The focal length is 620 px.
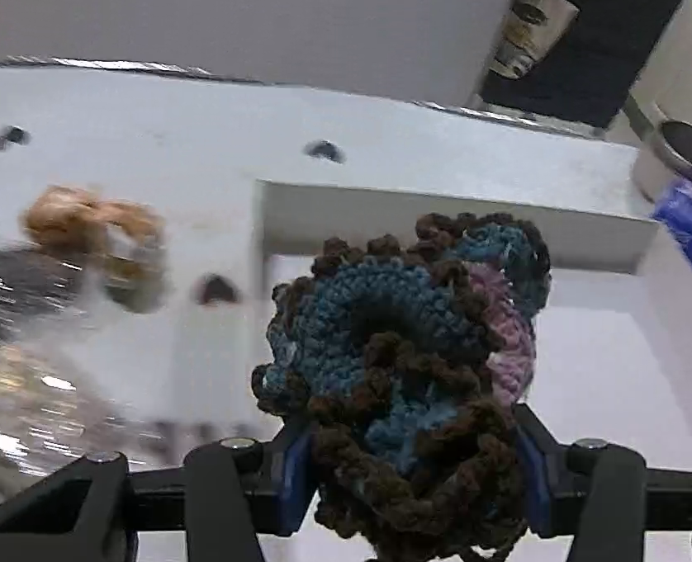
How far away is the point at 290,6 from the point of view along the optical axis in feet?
3.555

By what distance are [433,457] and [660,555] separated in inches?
11.21

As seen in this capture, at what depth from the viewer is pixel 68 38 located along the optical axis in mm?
1073

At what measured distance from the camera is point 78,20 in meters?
1.048

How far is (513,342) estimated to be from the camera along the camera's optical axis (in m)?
0.130

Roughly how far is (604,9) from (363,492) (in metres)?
1.336

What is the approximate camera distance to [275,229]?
40.2 cm

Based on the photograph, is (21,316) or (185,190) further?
(185,190)

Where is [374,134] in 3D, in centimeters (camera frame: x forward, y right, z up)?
(52.9, 2.4, 12.8)

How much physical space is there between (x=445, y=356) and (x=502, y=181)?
1.411 feet

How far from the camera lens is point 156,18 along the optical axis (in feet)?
3.516

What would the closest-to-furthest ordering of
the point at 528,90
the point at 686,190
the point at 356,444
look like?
the point at 356,444, the point at 686,190, the point at 528,90

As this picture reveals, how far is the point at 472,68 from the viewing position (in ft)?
4.003

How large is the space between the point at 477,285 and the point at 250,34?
3.672 ft

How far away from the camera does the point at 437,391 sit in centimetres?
12.2

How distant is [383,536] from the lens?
117mm

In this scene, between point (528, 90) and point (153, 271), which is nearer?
point (153, 271)

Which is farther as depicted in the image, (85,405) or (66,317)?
(66,317)

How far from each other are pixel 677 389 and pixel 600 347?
6.8cm

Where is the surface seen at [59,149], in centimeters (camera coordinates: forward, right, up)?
(43.5, -22.4, 10.0)

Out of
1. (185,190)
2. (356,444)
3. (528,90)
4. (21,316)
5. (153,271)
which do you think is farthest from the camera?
(528,90)

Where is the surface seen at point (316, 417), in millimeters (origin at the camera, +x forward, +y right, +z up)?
(123, -6, -28)

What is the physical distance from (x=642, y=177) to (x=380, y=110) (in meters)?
0.273
